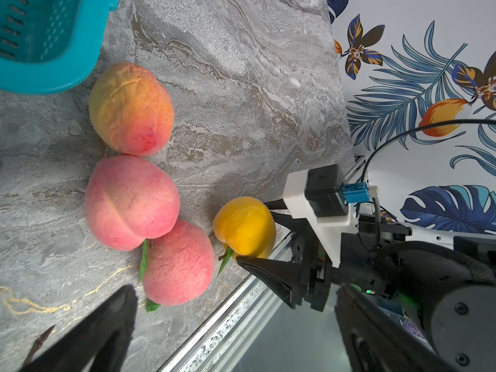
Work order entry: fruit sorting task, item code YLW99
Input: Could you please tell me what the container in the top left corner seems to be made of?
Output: Teal plastic
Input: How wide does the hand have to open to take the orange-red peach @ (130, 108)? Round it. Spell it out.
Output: six centimetres
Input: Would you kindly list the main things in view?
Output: There are four peach-like fruits, part of a teal basket, a robotic gripper with a cable, a grey marbled surface and a leaf-patterned fabric or covering.
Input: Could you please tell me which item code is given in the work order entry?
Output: The item code given is YLW99.
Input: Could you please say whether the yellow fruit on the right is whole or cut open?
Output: The yellow fruit is whole.
